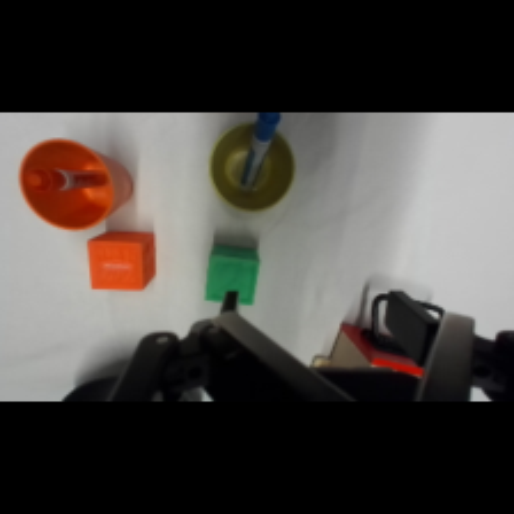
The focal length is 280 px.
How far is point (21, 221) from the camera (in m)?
0.331
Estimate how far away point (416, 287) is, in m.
0.396
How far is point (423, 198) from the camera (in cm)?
36.2
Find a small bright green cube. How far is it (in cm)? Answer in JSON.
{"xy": [232, 269], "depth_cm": 31.1}
